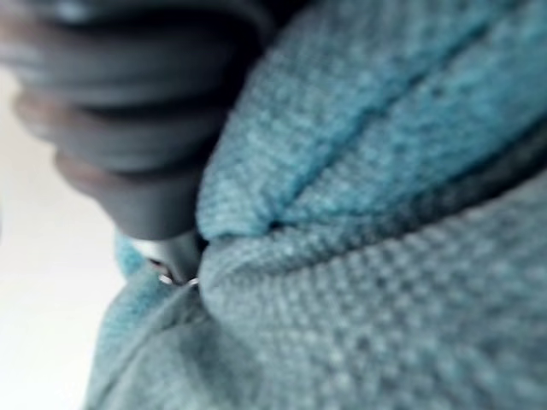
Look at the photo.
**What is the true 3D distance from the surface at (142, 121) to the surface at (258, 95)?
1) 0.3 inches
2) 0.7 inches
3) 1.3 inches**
3

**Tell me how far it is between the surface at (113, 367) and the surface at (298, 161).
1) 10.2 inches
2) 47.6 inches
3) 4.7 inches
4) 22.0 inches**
3

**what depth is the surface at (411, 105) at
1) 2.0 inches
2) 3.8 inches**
1

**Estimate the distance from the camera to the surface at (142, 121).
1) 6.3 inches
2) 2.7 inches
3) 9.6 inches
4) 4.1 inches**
2

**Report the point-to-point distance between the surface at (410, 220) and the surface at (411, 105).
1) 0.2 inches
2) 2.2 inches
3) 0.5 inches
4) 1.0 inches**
4

